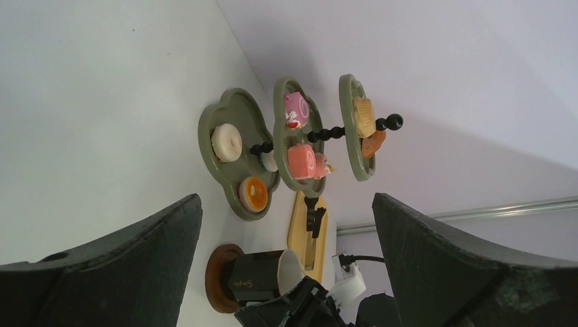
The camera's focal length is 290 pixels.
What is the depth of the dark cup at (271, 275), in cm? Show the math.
True size ≈ 13.0 cm
Opposite edges: (220, 282), (302, 271)
Size in pixels = √((302 − 220)² + (282 − 271)²) = 83 px
Distance from the camera = focal length × true size / size in pixels = 290 × 13.0 / 83 = 45.4 cm
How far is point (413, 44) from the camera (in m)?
0.643
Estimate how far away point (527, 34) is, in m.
0.588
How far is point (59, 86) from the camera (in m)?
0.308
